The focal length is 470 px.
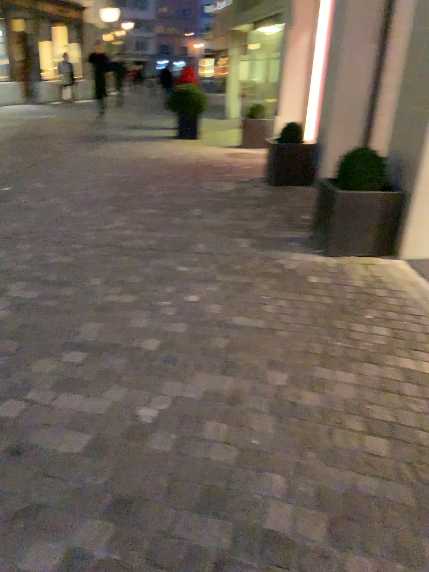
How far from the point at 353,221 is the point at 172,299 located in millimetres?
1638

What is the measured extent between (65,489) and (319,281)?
85.1 inches

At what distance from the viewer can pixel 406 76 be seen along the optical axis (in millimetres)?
3344

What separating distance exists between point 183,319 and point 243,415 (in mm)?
824

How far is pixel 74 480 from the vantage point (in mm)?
1534

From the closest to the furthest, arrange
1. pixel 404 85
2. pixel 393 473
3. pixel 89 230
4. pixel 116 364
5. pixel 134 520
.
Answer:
pixel 134 520
pixel 393 473
pixel 116 364
pixel 404 85
pixel 89 230

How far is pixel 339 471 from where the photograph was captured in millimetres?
1654

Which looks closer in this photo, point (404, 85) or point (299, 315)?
point (299, 315)

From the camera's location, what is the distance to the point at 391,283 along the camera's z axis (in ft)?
10.6

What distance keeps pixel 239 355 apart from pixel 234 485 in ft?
2.60

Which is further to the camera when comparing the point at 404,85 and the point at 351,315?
the point at 404,85

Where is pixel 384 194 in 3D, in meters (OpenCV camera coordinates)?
(1.27, -0.64, 3.53)

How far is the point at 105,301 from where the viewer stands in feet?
9.04

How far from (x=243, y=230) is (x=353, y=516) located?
2.92 meters

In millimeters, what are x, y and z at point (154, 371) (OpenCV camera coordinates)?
(-267, 410, 2131)

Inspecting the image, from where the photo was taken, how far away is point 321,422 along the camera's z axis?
1.88 m

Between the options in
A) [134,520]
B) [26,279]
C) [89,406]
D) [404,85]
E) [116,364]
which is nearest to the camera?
[134,520]

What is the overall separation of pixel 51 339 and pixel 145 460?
3.14 feet

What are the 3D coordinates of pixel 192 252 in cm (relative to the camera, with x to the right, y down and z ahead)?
(-16, -21, 360)

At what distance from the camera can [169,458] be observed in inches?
65.0

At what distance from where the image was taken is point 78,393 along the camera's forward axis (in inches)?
77.0

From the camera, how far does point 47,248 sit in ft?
11.6

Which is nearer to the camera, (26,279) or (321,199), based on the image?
(26,279)
